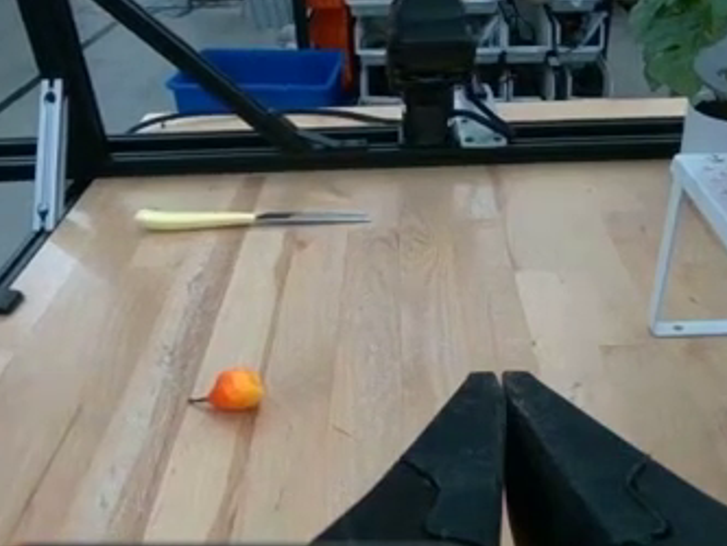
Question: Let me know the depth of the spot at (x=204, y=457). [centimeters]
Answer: That's 43.2 centimeters.

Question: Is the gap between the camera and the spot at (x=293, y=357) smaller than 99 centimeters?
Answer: Yep

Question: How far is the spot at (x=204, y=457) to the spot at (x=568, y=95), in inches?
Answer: Looks like 87.4 inches.

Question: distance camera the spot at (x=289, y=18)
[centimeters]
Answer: Around 268.4 centimeters.

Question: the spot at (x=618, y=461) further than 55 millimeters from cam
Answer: Yep

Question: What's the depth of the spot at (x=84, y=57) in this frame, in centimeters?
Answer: About 72.0 centimeters.

